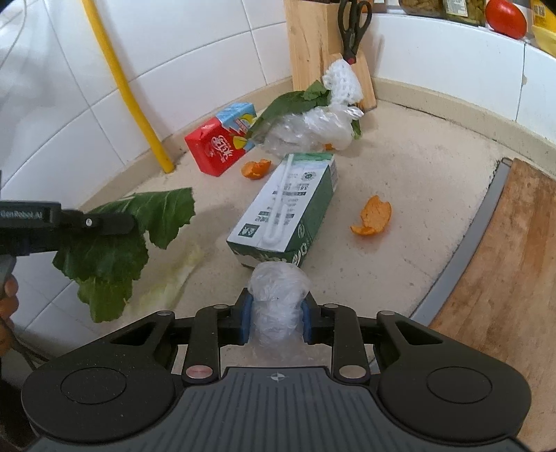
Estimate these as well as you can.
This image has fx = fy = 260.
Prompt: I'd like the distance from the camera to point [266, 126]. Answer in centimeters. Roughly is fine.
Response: That's 30cm.

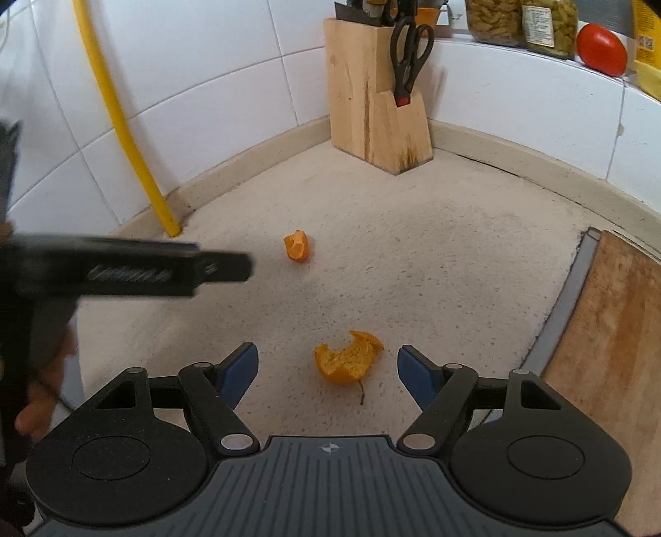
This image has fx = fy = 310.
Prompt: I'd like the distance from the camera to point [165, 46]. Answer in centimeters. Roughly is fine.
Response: That's 27cm.

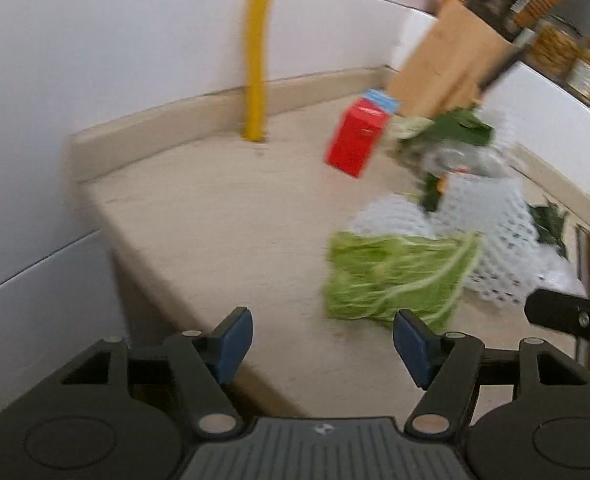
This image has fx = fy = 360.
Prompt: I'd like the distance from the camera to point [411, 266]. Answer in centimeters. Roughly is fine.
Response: That's 25cm.

